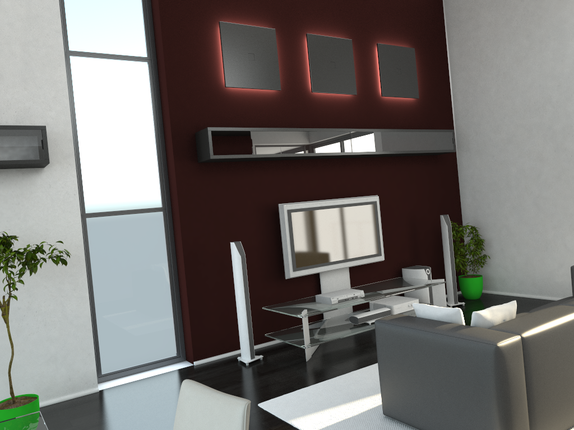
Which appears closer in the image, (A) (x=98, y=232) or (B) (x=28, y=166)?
(B) (x=28, y=166)

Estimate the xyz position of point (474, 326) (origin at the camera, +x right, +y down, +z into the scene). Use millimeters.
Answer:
(1096, 650, 2905)

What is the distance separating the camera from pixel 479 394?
261 cm

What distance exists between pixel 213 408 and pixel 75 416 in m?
3.04

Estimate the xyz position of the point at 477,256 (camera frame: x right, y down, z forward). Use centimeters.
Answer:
(258, 56, 671)

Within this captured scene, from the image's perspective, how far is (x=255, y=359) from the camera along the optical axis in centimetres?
476

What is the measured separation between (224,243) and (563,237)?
4.07m

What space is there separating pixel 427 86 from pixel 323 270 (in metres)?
3.16

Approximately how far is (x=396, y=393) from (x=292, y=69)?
380cm

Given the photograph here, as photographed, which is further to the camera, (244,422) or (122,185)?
(122,185)

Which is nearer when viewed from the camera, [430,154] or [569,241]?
[569,241]

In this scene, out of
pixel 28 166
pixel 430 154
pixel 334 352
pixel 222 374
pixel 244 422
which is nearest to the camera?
pixel 244 422

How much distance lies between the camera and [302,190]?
18.6ft

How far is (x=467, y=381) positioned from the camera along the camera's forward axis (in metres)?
2.67

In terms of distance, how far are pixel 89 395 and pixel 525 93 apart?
19.5 feet

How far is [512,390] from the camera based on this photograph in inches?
101

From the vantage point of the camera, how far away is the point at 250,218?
208 inches

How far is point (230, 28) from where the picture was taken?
517 centimetres

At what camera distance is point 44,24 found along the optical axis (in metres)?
4.25

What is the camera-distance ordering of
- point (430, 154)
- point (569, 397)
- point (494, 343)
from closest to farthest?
point (494, 343) < point (569, 397) < point (430, 154)

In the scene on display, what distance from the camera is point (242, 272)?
4.75m

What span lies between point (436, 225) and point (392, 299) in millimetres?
1517

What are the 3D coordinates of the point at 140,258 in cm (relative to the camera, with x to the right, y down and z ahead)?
(-142, 42, 484)
